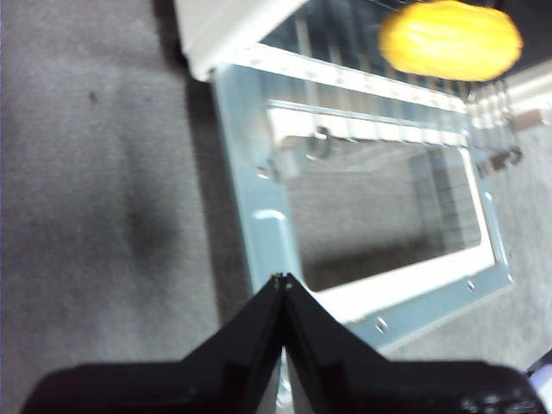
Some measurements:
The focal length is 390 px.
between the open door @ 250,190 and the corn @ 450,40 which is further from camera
I think the corn.
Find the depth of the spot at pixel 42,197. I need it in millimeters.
Close to 170 millimeters.
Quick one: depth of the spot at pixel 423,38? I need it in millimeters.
It's about 219 millimeters away.
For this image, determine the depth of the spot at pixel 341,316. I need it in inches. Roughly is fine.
Approximately 8 inches.
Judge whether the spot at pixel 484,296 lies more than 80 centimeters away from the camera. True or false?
False.
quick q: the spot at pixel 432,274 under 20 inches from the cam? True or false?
True.
